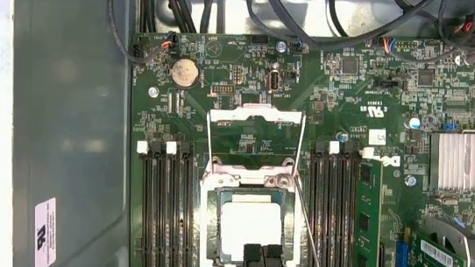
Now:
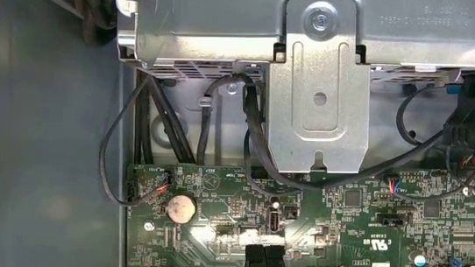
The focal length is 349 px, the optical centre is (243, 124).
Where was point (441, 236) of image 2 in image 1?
[434, 104]
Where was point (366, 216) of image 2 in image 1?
[363, 84]
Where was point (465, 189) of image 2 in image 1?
[458, 58]
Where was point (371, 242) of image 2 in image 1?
[367, 108]
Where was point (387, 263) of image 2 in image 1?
[384, 130]
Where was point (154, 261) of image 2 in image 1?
[158, 127]
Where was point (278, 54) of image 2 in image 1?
out of view
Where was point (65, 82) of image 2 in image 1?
out of view
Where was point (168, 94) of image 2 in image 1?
out of view
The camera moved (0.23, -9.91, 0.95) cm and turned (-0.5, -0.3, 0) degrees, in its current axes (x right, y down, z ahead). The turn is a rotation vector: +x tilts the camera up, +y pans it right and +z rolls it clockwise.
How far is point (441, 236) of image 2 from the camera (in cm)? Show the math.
In image 1: (434, 104)
Lens distortion: small
Without the rotation = (434, 104) rotated by (0.5, 0.3, 0) degrees = (436, 101)
Disparity in y = 101 - 236 = -135 px
Pixels from centre = 101 - 124 = -23 px
Depth = (focal length * move down - pixels from centre * move ahead) / disparity = (349 * (-9.91) - (-23) * 0.95) / (-135) = (-3458.59 - (-21.85)) / (-135) = -3436.74 / (-135) = 25.5 cm
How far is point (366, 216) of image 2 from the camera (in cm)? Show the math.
In image 1: (363, 84)
Lens distortion: small
Without the rotation = (363, 84) rotated by (0.5, 0.3, 0) degrees = (365, 81)
Disparity in y = 81 - 216 = -135 px
Pixels from centre = 81 - 124 = -43 px
Depth = (focal length * move down - pixels from centre * move ahead) / disparity = (349 * (-9.91) - (-43) * 0.95) / (-135) = (-3458.59 - (-40.85)) / (-135) = -3417.74 / (-135) = 25.3 cm
